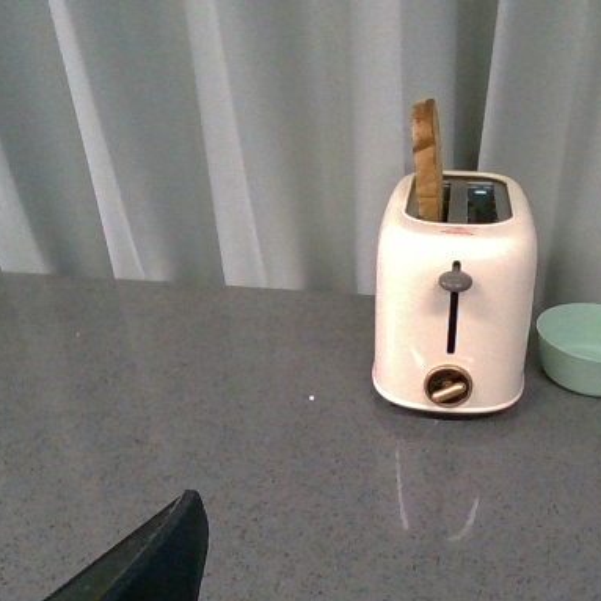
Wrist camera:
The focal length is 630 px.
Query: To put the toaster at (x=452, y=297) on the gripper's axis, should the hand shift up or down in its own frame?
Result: down
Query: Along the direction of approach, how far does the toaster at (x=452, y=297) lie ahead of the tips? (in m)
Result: 0.364
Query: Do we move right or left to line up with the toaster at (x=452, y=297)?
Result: right
